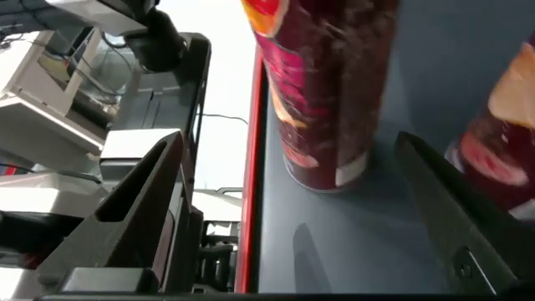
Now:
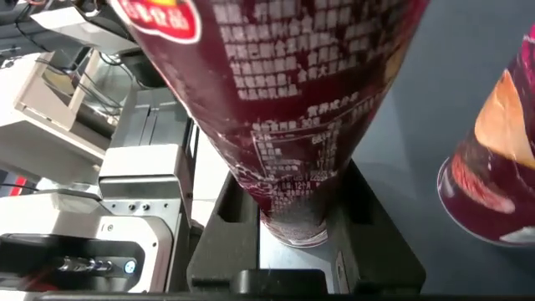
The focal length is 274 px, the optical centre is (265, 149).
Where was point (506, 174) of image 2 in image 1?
[522, 144]
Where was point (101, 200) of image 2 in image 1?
[101, 182]
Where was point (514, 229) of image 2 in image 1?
[520, 203]
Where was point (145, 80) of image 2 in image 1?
[148, 64]
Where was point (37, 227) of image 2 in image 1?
[33, 205]
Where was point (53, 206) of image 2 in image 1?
[52, 185]
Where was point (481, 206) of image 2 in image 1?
[490, 180]
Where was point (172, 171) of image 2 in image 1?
hidden
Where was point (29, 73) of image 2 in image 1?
[25, 56]
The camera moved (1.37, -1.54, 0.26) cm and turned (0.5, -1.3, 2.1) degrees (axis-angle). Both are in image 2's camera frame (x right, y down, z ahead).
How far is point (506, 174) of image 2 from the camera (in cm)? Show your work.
In image 1: (522, 144)
Lens distortion: small
Corrected for the turn = (522, 144) rotated by (-0.5, 1.3, -2.1) degrees = (534, 137)
Disparity in y = 137 - 174 = -37 px
Pixels from centre = 137 - 149 = -12 px
Depth = (focal length · move down - pixels from centre · move ahead) / disparity = (274 · (-1.54) - (-12) · 0.26) / (-37) = (-421.96 - (-3.12)) / (-37) = -418.84 / (-37) = 11.3 cm
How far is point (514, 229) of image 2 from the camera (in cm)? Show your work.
In image 1: (520, 203)
Lens distortion: small
Corrected for the turn = (520, 203) rotated by (-0.5, 1.3, -2.1) degrees = (534, 197)
Disparity in y = 197 - 229 = -32 px
Pixels from centre = 197 - 149 = 48 px
Depth = (focal length · move down - pixels from centre · move ahead) / disparity = (274 · (-1.54) - 48 · 0.26) / (-32) = (-421.96 - 12.48) / (-32) = -434.44 / (-32) = 13.6 cm
